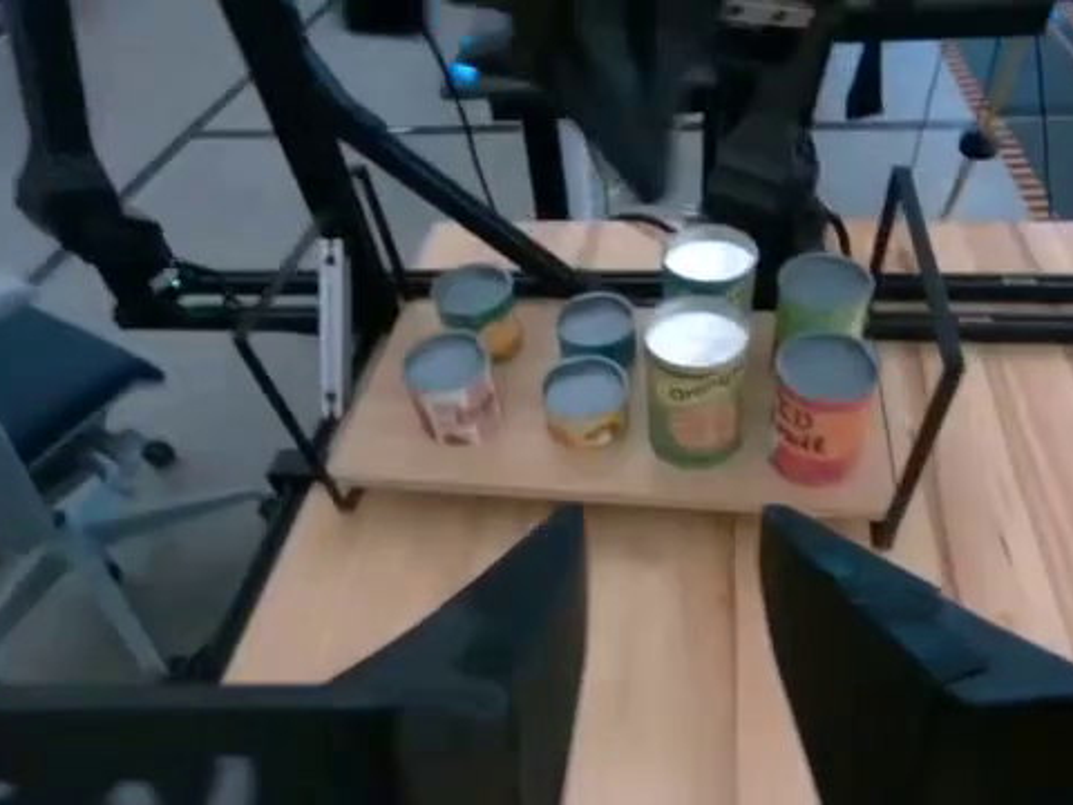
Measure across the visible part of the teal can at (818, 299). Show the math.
Physical size ≈ 6.2 cm
Edges: (779, 299), (870, 299)
Size in pixels = 870 - 779 = 91 px
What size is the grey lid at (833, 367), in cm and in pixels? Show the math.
Physical size ≈ 6.1 cm
Edges: (776, 367), (877, 367)
Size in pixels = 877 - 776 = 101 px
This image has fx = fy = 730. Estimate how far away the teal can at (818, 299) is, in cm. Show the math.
Depth = focal length · physical size / size in pixels = 730 · 6.2 / 91 = 49.7 cm
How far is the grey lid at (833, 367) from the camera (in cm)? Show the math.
Depth = focal length · physical size / size in pixels = 730 · 6.1 / 101 = 44.1 cm
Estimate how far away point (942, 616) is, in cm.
7.0
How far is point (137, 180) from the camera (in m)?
2.733
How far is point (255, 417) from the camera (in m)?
1.789
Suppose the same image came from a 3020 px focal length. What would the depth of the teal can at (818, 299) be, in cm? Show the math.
Depth = focal length · physical size / size in pixels = 3020 · 6.2 / 91 = 205.8 cm
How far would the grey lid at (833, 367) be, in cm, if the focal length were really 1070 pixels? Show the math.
Depth = focal length · physical size / size in pixels = 1070 · 6.1 / 101 = 64.6 cm
